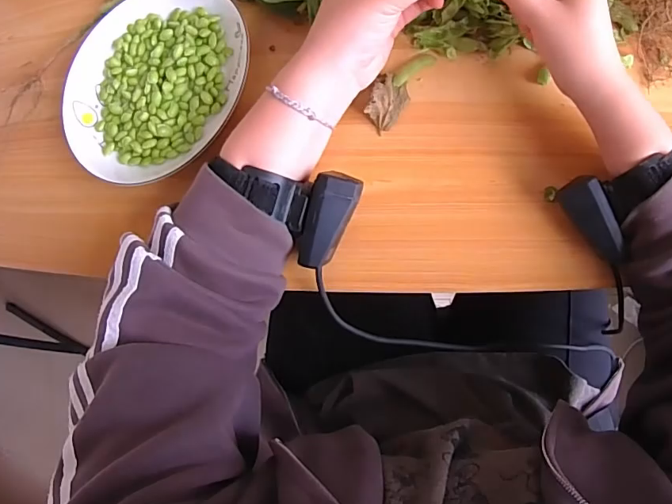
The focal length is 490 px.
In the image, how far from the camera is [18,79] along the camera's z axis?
0.469m

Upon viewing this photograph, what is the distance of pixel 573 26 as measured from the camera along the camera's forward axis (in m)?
0.272

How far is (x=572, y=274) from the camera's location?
1.143 feet

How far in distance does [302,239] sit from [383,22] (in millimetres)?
161

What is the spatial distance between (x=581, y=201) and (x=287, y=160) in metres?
0.216

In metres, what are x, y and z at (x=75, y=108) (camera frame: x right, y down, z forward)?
(-0.263, -0.132, 0.419)

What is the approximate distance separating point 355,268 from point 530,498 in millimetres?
211

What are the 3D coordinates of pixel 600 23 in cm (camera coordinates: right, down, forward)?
(17.6, -15.3, 26.8)

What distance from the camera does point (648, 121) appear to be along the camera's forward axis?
27.9 cm

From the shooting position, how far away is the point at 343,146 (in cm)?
39.5

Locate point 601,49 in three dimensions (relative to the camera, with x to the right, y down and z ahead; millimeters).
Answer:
(178, -135, 273)

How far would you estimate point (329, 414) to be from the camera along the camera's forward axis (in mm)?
466

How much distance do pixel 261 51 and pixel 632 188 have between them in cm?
33.4

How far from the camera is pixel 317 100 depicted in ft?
1.056

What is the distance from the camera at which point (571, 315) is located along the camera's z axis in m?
0.498

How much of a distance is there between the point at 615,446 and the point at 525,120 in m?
0.267

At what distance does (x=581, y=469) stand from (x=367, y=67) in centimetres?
30.4

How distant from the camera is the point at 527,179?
1.201 ft
